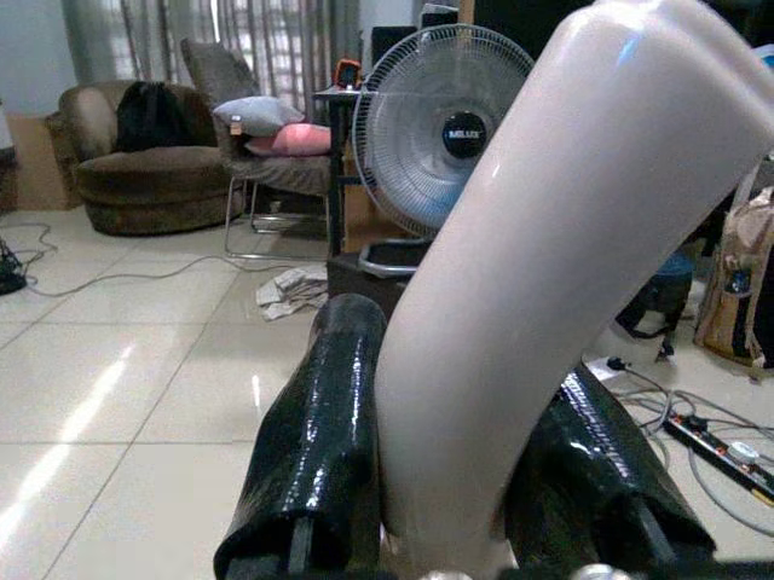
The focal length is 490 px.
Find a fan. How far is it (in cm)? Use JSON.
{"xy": [442, 128], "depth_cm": 96.9}
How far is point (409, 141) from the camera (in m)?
0.976
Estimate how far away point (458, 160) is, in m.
0.974
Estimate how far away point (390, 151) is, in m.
0.979
